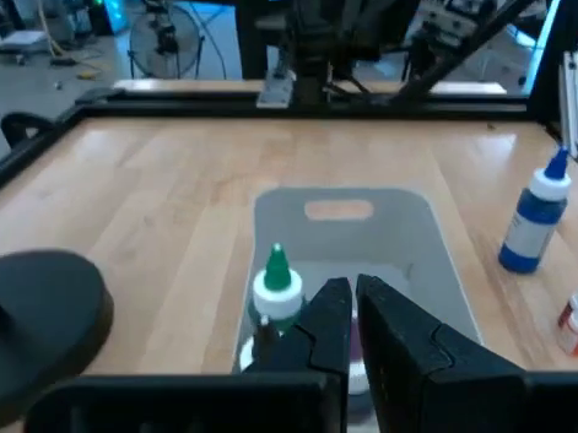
Need the blue-capped bottle's length.
Answer:
The length of the blue-capped bottle is about 112 mm.
What's the depth to the blue-capped bottle?
Answer:
By my estimate, the blue-capped bottle is 308 mm from the camera.
